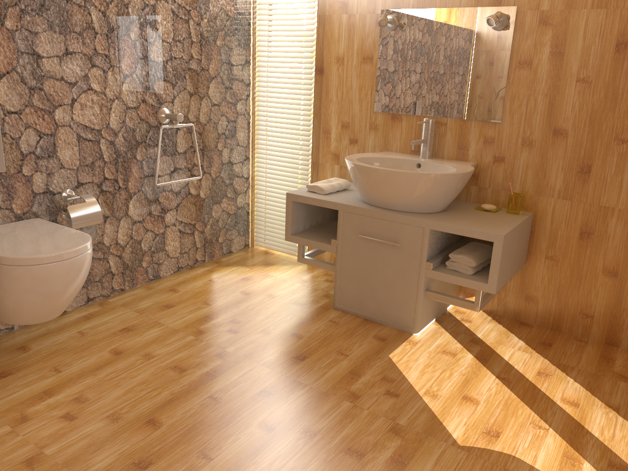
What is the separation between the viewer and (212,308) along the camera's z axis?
2.79m

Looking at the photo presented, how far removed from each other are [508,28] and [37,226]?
2.28 metres

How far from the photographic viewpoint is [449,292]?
2869mm

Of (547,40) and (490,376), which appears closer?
(490,376)

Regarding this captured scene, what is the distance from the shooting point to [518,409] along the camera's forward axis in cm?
205

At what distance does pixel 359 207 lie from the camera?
8.60 ft

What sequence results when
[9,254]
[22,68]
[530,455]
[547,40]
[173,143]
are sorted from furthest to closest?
[173,143] → [547,40] → [22,68] → [9,254] → [530,455]

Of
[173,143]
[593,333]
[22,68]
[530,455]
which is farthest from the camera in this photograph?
[173,143]

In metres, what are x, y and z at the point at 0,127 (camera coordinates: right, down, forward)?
(-1.28, -0.44, 2.22)

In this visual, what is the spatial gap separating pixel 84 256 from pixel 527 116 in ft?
6.74

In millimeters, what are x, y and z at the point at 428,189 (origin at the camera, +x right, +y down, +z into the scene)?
(518, -209, 2451)

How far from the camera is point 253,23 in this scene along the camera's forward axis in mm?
3318

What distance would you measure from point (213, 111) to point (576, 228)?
205 cm

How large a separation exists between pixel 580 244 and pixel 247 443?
1778 millimetres

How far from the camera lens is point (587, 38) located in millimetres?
2358

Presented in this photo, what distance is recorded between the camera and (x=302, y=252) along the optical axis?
115 inches

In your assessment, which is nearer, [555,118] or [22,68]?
[22,68]

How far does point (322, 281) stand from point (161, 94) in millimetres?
1370

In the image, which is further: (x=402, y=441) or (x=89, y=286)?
(x=89, y=286)

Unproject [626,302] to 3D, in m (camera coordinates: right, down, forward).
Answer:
(1.44, 0.31, 2.50)

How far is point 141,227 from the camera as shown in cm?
292

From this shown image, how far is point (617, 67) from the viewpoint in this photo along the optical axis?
2319mm

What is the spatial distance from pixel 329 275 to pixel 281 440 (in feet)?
5.15
